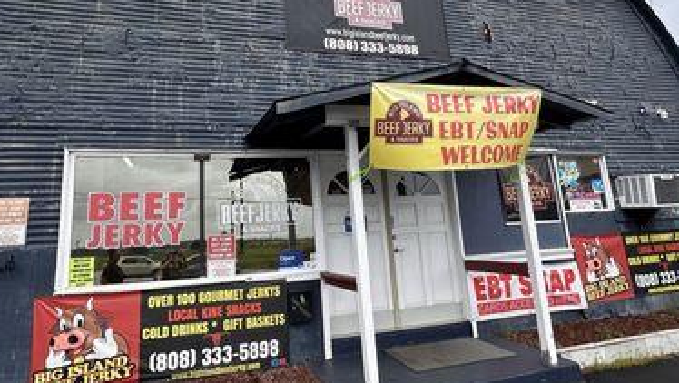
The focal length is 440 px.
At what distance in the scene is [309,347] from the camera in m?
5.42

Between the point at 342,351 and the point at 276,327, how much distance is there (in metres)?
0.92

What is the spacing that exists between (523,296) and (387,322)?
207 cm

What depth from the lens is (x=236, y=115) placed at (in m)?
5.47

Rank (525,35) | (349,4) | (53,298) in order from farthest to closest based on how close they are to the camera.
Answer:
1. (525,35)
2. (349,4)
3. (53,298)

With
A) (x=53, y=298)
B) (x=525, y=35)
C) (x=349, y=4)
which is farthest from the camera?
(x=525, y=35)

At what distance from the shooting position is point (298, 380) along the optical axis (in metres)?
4.77

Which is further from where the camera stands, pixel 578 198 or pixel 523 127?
pixel 578 198

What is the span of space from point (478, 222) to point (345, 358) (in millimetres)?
2688

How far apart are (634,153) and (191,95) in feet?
24.1

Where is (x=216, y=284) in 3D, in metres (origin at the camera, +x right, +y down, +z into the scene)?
(-1.42, 1.05, 5.07)

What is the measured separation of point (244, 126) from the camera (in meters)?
5.48

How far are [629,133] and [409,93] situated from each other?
5.70 metres

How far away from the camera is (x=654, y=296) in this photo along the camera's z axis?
7295 mm

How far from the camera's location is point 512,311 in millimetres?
6427

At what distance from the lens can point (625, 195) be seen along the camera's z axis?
7.37 metres

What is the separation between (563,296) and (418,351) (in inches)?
103

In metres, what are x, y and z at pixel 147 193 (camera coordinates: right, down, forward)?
(-2.24, 0.01, 4.98)

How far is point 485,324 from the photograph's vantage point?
6.25 m

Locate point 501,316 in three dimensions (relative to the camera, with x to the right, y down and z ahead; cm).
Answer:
(220, 169, 635)

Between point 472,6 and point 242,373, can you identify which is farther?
point 472,6

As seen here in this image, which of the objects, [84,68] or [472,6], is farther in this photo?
[472,6]

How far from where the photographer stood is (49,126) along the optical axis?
4739mm
